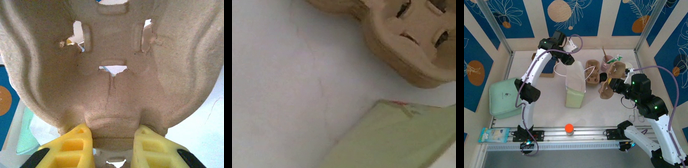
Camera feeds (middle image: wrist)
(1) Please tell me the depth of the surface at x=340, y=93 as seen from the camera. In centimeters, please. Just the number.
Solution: 34.3
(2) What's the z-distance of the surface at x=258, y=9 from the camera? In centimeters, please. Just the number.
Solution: 34.3
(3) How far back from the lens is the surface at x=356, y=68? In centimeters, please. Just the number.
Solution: 34.8
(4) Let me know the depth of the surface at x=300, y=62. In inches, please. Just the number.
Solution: 13.5
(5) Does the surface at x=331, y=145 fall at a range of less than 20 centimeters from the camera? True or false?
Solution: False
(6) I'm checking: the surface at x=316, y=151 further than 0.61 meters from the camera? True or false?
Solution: False
